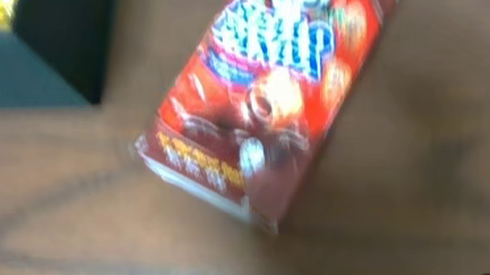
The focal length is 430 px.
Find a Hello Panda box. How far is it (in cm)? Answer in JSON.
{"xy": [231, 141], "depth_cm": 18.1}
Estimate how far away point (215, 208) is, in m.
0.216
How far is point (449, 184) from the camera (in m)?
0.211
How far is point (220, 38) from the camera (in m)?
0.199
